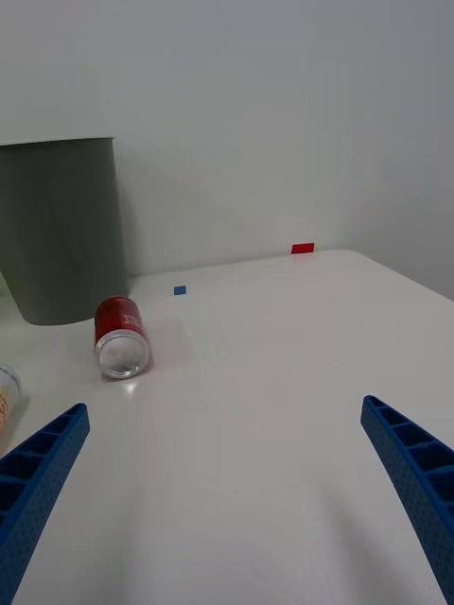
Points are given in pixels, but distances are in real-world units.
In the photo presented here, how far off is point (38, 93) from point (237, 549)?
0.63 metres

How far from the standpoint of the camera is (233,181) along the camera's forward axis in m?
0.64

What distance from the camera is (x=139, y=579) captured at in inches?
7.54

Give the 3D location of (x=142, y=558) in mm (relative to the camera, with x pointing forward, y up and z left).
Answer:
(201, -140, 46)

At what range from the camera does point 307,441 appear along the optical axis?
269 millimetres

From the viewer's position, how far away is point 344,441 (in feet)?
0.87

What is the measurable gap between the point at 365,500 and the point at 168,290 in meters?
0.43

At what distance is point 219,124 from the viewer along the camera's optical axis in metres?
0.60

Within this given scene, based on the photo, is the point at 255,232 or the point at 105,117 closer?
the point at 105,117

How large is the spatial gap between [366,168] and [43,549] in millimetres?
695

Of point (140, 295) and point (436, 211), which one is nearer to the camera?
point (140, 295)

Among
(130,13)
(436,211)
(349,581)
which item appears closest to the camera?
(349,581)

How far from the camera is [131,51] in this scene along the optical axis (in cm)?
54.0

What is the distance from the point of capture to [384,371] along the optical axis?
341mm

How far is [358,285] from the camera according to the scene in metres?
0.54

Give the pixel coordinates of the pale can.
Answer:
(7, 387)

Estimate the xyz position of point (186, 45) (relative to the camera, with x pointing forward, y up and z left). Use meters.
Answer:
(0.547, 0.384, 0.058)

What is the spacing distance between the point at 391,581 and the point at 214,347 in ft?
0.86
